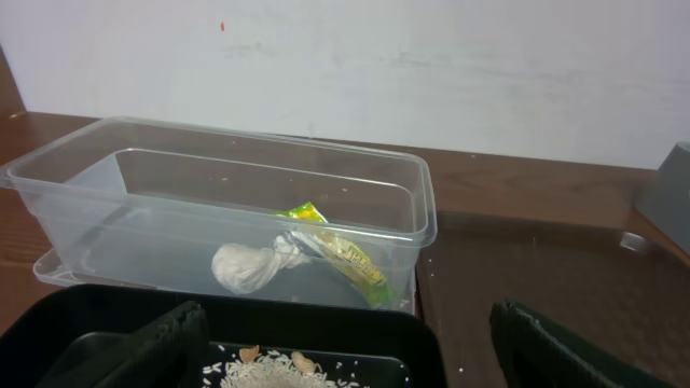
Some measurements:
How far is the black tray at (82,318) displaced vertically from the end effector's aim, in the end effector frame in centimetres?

Down by 12.2 cm.

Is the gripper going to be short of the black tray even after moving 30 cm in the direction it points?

No.

